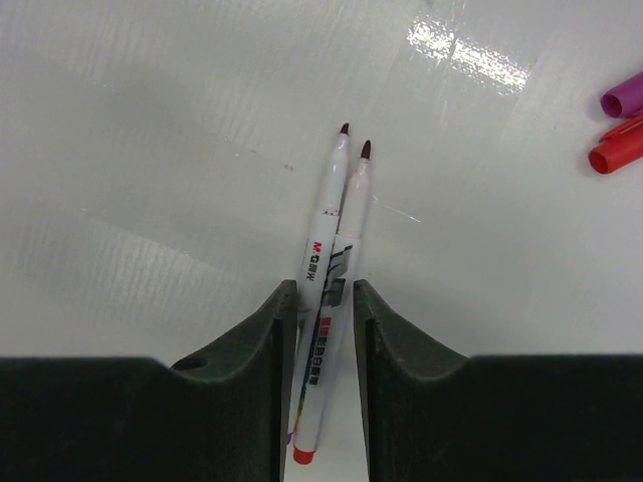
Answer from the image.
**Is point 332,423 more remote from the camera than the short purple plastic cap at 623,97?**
Yes.

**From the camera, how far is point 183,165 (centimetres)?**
Estimated at 14.7 centimetres.

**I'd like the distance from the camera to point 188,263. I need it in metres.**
Its depth is about 0.155 metres.

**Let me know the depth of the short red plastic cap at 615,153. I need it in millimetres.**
It's 142 millimetres away.

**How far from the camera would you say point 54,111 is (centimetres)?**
Close to 14.2 centimetres.

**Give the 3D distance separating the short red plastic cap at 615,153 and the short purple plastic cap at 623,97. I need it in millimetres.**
19 millimetres or so.

